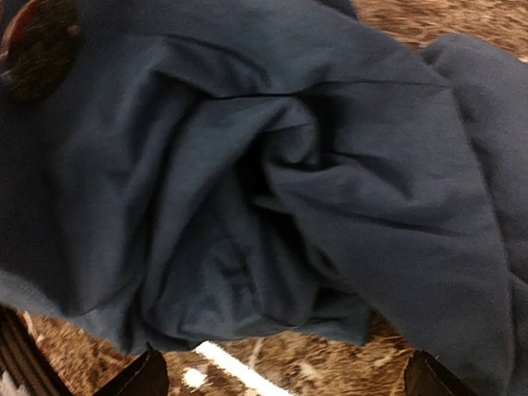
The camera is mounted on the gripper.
Prompt: Along the gripper's pointing direction, how far is the fingertip plane from the garment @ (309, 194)?
Response: 61 millimeters

Prompt: In the wrist camera image, what side-to-side and up-down translation aligns the tool tip with the garment?
Response: 9 millimeters right / 33 millimeters up

